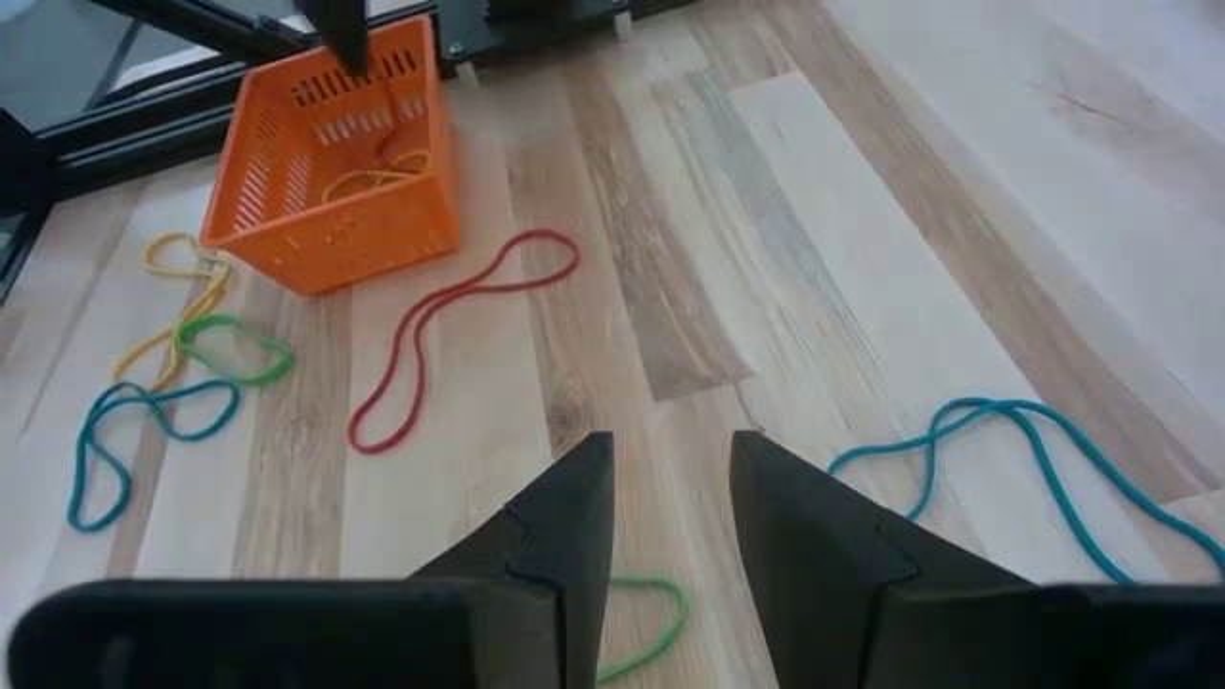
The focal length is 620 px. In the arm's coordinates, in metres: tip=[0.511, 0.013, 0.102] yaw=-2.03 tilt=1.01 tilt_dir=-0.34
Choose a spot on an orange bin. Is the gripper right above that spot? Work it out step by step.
Orange bin: at (316, 127)
Where the gripper would land: (713, 614)
Error right in the image ≈ -0.215 m
Error up in the image ≈ 0.285 m
Image right, in the arm's axes = (cos(yaw), sin(yaw)) = (cos(-2.03), sin(-2.03)) = (-0.443, -0.896)
Image up, in the arm's axes = (-sin(yaw), cos(yaw)) = (0.896, -0.443)
Move = error right × image right + error up × image up = -0.215 × (-0.443, -0.896) + 0.285 × (0.896, -0.443) = (0.351, 0.066) m
Target = tip + move = (0.511, 0.013) + (0.351, 0.066) = (0.862, 0.079) m
Distance to move = √(0.351² + 0.066²) = 0.357 m
Lined up (within 0.02 m)? 0.357 ≥ 0.02, so no
